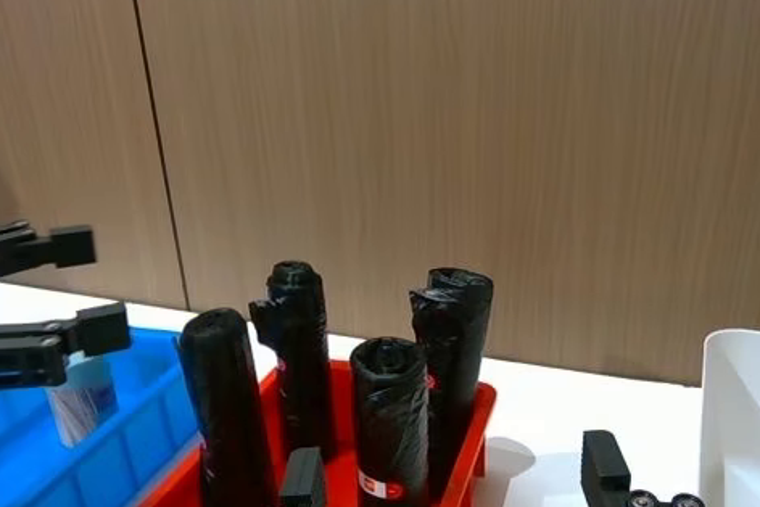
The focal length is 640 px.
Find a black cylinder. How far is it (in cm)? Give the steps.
Location: (388, 367)
Edge pixels: (358, 471), (425, 467)
Apparent span = sqrt((425 - 358)**2 + (471 - 467)**2) = 67 px
Actual span ~ 3.7 cm
Distance = focal length * actual span / apparent span = 640 * 3.7 / 67 = 35.3 cm
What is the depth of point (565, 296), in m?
0.613
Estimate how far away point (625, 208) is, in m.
0.565
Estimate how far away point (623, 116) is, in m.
0.538
